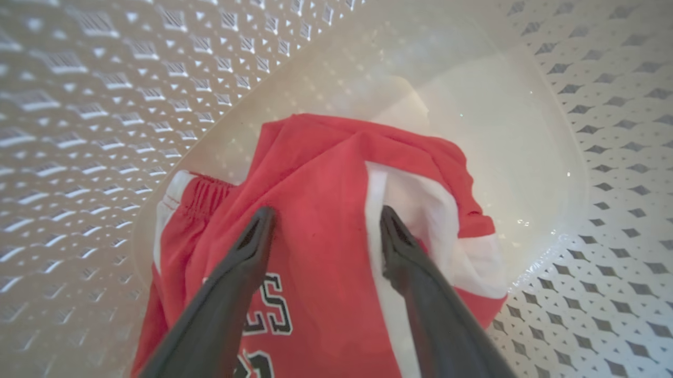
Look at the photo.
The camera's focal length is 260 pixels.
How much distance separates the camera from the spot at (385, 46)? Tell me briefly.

About 136 millimetres.

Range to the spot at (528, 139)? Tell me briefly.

Somewhere near 146 millimetres.

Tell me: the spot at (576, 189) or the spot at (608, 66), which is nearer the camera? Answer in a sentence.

That would be the spot at (608, 66).

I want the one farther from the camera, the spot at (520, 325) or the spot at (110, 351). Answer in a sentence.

The spot at (520, 325) is the farther one.

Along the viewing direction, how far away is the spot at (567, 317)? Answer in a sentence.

It's about 132 millimetres away.

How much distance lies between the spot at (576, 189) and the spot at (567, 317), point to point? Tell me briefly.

Close to 71 millimetres.

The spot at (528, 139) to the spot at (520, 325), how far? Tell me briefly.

approx 109 millimetres

